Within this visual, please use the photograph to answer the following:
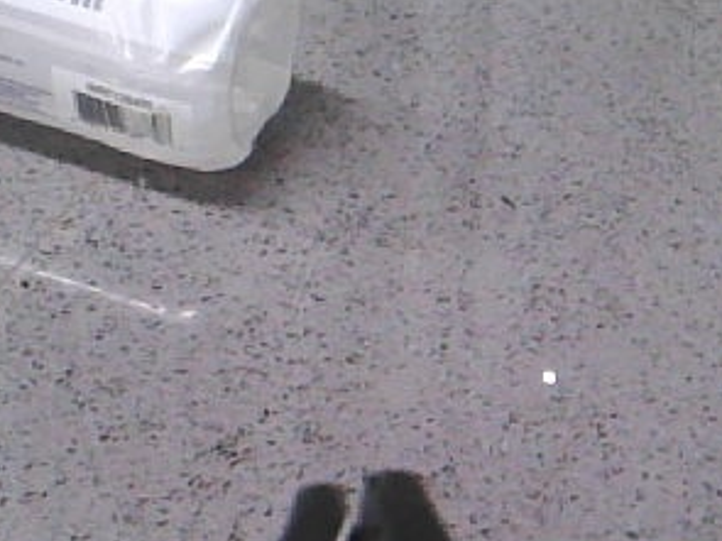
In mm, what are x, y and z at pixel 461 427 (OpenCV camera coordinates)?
(27, 41, 320)

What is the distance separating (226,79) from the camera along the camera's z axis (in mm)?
345

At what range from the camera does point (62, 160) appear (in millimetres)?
384

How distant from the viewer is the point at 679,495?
12.21 inches

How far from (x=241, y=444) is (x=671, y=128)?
0.205 metres

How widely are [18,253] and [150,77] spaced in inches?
2.55

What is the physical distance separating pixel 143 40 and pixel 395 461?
0.138 m

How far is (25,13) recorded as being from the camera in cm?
34.6

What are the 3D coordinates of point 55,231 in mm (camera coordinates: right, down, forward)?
(-91, -12, 360)

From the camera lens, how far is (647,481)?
1.025ft

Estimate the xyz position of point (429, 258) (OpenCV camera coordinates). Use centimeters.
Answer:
(2.1, -0.4, 36.6)

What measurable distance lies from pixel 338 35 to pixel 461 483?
0.670 feet

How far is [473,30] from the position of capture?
460 millimetres

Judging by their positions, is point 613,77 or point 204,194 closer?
point 204,194

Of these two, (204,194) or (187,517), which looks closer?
(187,517)

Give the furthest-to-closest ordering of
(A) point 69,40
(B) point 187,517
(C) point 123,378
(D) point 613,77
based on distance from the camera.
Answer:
(D) point 613,77 → (A) point 69,40 → (C) point 123,378 → (B) point 187,517

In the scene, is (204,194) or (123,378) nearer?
(123,378)

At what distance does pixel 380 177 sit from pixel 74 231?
0.324ft

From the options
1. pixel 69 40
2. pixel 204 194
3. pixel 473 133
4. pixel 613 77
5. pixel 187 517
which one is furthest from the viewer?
pixel 613 77

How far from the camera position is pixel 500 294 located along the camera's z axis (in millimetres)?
357

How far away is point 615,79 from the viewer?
444mm

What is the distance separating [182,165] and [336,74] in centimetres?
8.9

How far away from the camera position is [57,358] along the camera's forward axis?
32.5 cm
